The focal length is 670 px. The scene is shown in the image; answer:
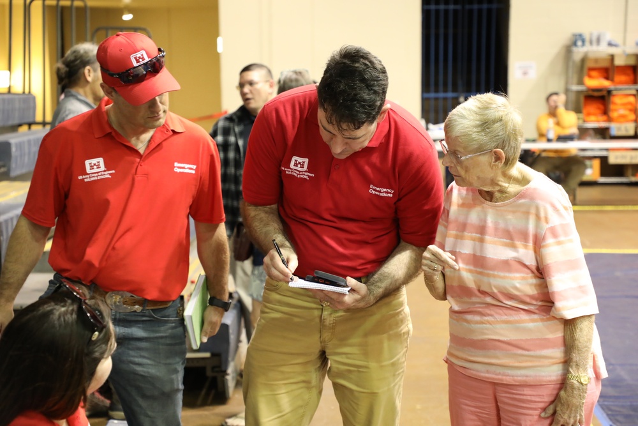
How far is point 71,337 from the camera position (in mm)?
1758

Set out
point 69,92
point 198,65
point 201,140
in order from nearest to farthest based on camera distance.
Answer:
point 201,140 → point 69,92 → point 198,65

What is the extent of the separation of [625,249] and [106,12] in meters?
11.8

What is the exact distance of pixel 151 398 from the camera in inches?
97.4

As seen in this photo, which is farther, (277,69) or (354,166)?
(277,69)

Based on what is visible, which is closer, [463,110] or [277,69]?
[463,110]

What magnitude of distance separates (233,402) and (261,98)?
6.31 feet

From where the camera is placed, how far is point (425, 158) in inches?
89.5

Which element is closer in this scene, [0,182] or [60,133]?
[60,133]

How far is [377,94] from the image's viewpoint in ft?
6.62

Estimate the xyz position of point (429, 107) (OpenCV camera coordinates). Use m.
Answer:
(2.43, -2.32, 14.76)

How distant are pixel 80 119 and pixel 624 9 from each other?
40.8ft

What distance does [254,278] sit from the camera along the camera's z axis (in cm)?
425

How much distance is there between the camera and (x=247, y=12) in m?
10.9

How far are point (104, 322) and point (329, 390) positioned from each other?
2689 millimetres

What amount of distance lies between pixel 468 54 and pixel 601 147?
5164 millimetres

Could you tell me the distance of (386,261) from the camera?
7.82 ft

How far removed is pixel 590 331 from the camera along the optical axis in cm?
209

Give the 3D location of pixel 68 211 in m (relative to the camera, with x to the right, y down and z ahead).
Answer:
(-0.89, -0.01, 2.38)

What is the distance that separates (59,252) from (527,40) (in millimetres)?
11708

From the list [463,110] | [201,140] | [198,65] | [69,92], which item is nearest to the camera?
[463,110]

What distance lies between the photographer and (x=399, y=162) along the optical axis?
7.43ft

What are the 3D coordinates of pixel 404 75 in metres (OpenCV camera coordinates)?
(1.38, -2.23, 10.87)
